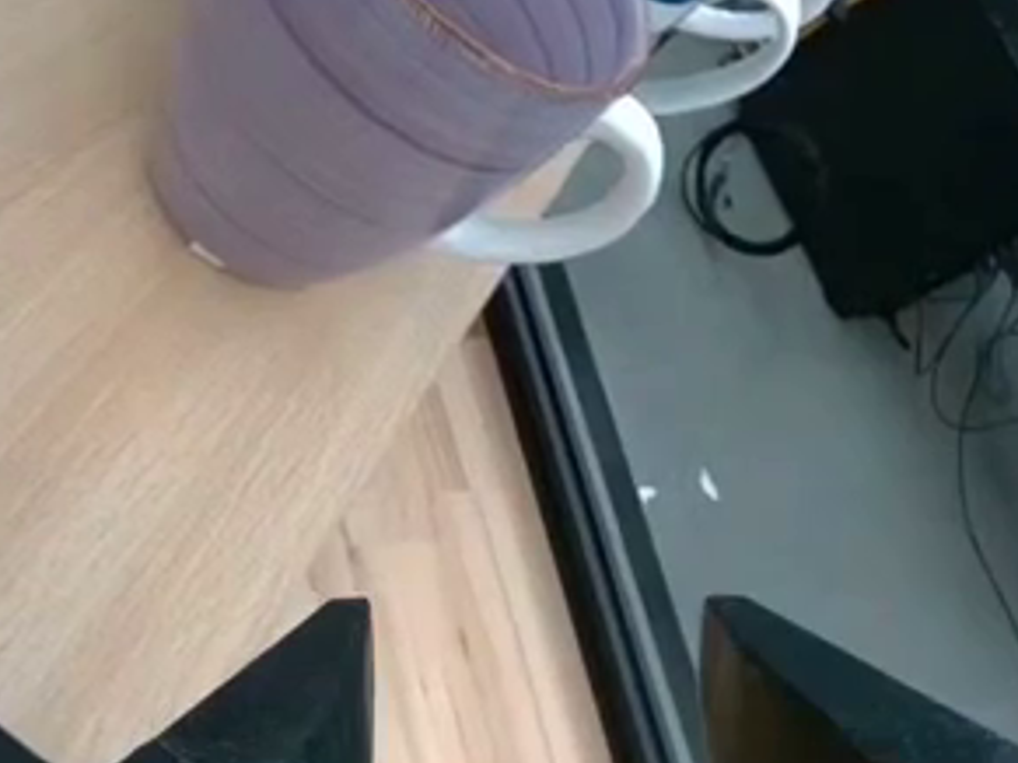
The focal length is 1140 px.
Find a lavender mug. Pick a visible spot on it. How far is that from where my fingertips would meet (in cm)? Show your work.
Where the fingertips would meet: pixel (555, 639), depth ≈ 10.9 cm
Lavender mug: pixel (418, 36), depth ≈ 20.5 cm
Ahead = object depth − fingertip depth = 20.5 − 10.9 = 9.6 cm
Right of the fingertips ≈ -1.5 cm
Down from the fingertips ≈ -9.3 cm
Straight-line distance = √(ahead² + right² + down²) = √(9.6² + (-1.5)² + (-9.3)²) = 13.4 cm
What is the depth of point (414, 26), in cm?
20.4
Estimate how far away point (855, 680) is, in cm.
8.6
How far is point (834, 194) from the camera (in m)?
2.486
